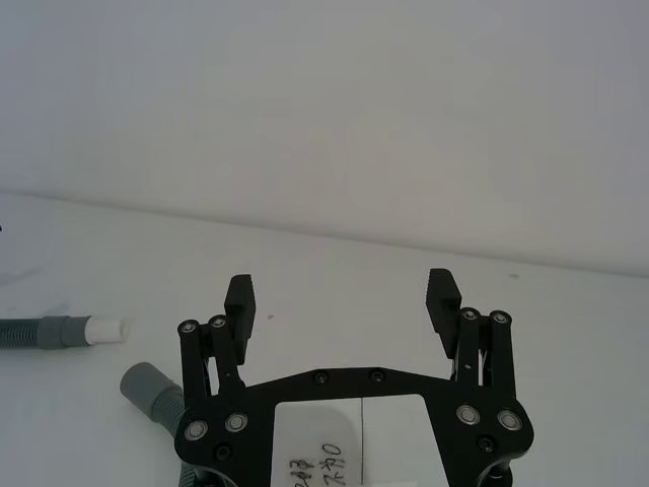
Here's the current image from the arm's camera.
**Question:** Guess how far the surface at (264, 252) is from the lens. Round it.
**Answer:** I'd say 45 cm.

**Question:** Please report the distance between the lens and the surface at (81, 219). Round it.
**Answer:** Close to 50 cm.

**Question:** quick q: the surface at (626, 26) under 50 cm from the cam? Answer yes or no.
**Answer:** Yes.

**Question:** What depth does the camera see the surface at (321, 129) at? Round it.
**Answer:** About 41 cm.

**Question:** In terms of depth, which comes first from the camera: the surface at (90, 360) or the surface at (139, 236)?
**Answer:** The surface at (90, 360), it seems.

**Question:** What's the distance from my viewpoint to the surface at (295, 52)? Round it.
**Answer:** Looks like 37 cm.

**Question:** Next, the distance between the surface at (295, 52) and the surface at (321, 129). Round it.
**Answer:** roughly 8 cm

